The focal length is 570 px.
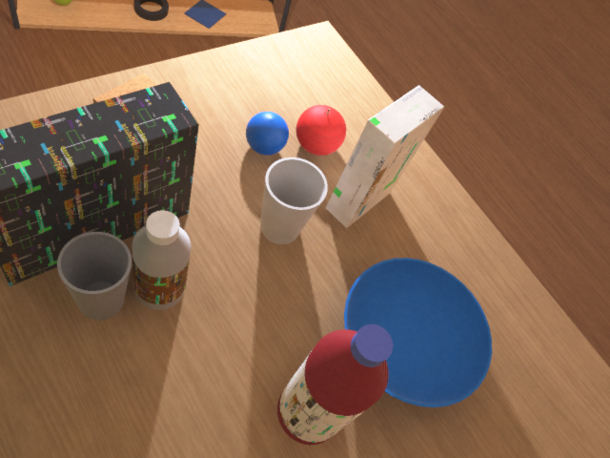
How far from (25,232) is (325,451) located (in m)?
0.367

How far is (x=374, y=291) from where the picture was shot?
68.3 centimetres

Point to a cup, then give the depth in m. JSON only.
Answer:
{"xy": [292, 190], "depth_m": 0.696}

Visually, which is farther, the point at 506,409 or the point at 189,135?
the point at 506,409

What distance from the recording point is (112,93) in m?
0.688

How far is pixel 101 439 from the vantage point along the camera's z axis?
1.798 feet

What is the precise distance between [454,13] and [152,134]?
2.113m

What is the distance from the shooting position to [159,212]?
535 millimetres

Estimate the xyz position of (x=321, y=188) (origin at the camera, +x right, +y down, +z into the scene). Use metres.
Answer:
(0.019, -0.046, 0.655)

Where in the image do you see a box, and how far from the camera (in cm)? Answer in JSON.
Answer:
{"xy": [383, 155], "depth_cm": 61.9}

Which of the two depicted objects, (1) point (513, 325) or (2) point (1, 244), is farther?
(1) point (513, 325)

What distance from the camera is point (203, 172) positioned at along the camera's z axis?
2.410 ft

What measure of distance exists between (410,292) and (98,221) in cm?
36.8

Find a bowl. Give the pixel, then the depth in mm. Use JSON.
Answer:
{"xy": [423, 330], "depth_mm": 686}

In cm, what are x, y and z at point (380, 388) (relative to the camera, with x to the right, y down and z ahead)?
(6.3, 13.2, 47.5)

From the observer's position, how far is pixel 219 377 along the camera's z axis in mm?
605

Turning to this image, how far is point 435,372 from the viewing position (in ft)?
2.165

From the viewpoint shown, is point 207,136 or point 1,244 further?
point 207,136

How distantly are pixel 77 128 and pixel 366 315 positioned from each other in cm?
37.1

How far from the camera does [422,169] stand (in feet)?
2.711
